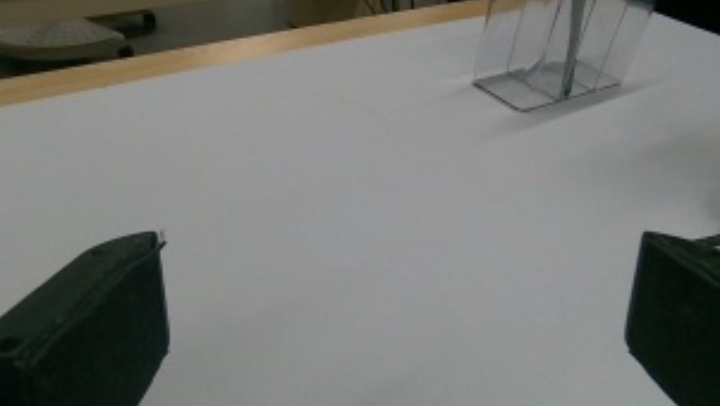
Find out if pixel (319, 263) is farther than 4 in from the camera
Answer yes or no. yes
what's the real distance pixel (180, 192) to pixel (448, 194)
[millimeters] Looks like 156 mm.
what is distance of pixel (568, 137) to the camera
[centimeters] Its depth is about 37.6 cm.
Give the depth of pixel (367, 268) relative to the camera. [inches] Close to 10.1 in.
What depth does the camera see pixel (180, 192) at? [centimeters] Approximately 29.3 cm.
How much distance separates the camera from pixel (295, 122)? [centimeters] Roughly 36.4 cm from the viewpoint.
